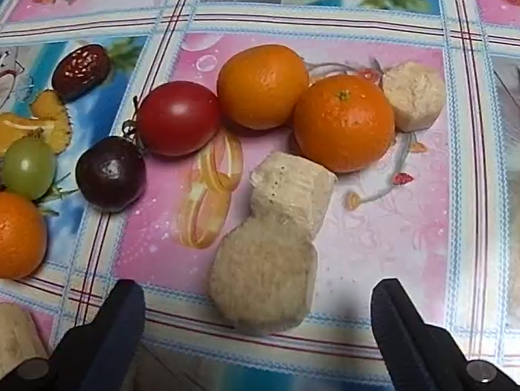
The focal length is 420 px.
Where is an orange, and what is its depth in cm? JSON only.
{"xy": [345, 127], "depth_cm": 13.4}
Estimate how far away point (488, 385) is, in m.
0.07
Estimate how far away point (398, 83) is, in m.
0.15
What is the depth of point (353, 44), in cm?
18.0
